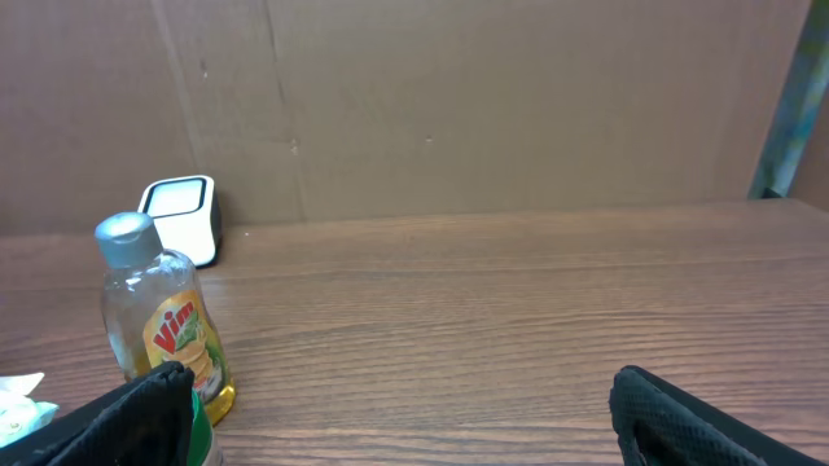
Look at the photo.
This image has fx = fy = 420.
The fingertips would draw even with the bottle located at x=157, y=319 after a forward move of 5.6 in.
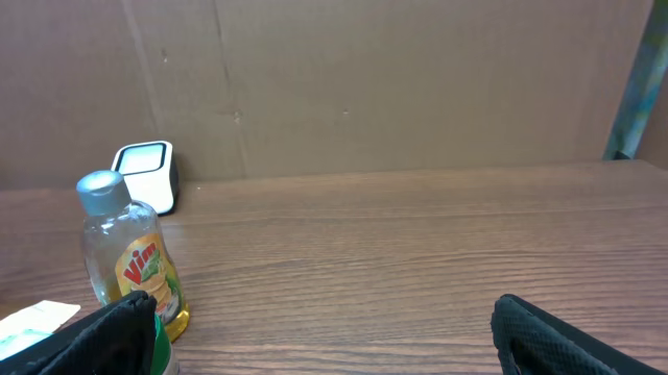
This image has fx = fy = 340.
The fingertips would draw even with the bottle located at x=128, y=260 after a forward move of 5.6 in.
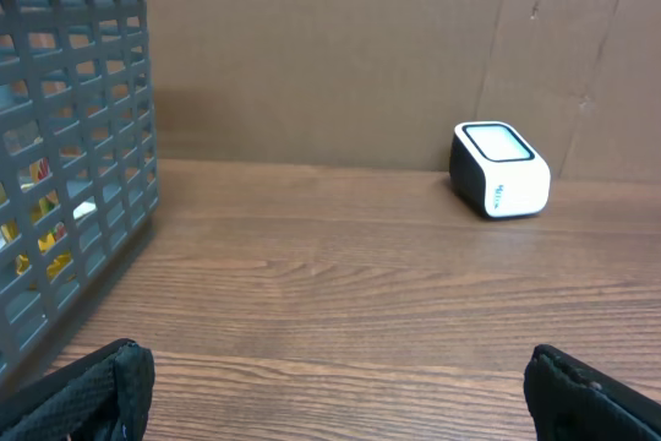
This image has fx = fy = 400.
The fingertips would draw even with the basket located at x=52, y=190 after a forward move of 6.4 in.
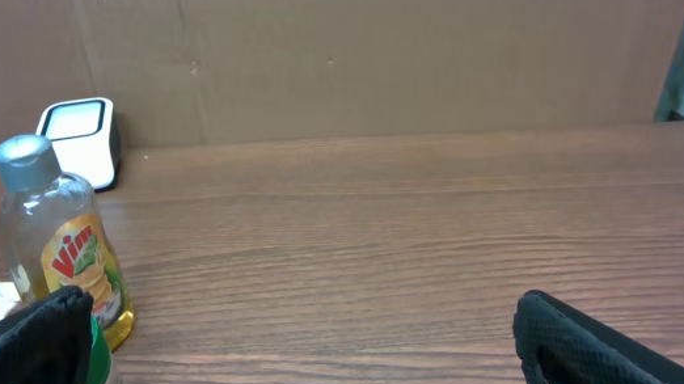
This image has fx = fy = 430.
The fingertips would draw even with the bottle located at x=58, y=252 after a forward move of 5.6 in.
